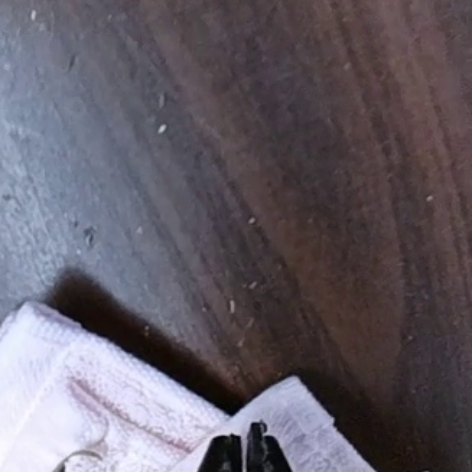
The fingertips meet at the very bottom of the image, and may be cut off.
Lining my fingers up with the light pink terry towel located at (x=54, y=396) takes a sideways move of 1.8 in to the left.
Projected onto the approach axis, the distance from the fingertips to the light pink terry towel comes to 0.6 in.
